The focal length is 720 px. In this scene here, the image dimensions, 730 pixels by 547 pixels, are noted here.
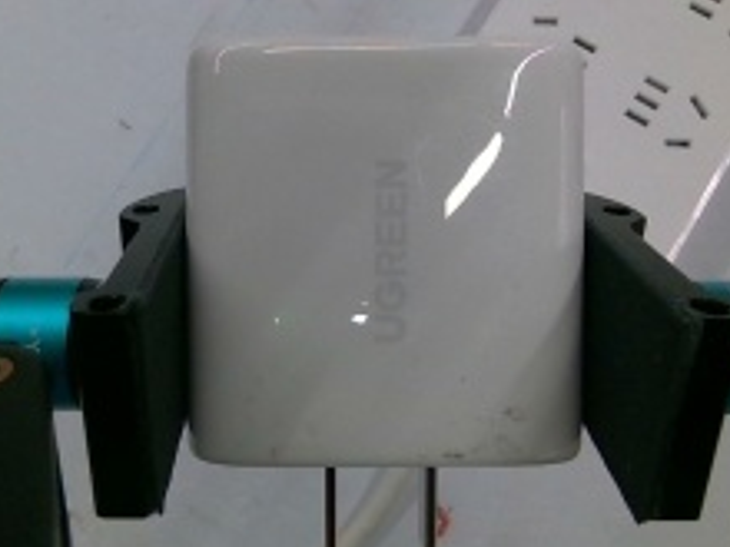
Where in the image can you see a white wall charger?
(379, 250)

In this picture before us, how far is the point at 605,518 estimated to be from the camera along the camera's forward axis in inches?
9.36

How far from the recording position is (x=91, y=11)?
10.14 inches

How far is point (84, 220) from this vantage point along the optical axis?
24.7 cm

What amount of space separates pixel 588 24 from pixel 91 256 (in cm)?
18.2

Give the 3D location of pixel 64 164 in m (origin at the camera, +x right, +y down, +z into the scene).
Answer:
(-0.108, -0.039, 0.250)

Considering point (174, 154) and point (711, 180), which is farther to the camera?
point (174, 154)

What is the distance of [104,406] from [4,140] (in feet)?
0.70

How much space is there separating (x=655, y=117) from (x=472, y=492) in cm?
13.1

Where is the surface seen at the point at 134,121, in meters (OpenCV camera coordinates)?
(-0.083, -0.055, 0.252)

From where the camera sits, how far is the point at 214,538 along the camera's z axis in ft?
0.77

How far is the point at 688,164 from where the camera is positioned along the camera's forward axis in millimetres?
224

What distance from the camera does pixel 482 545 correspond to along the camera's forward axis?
23.6 centimetres

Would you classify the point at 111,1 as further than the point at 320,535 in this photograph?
Yes

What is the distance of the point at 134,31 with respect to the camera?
257mm

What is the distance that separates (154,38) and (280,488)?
16.6 cm

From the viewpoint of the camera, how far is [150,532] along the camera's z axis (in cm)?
23.4
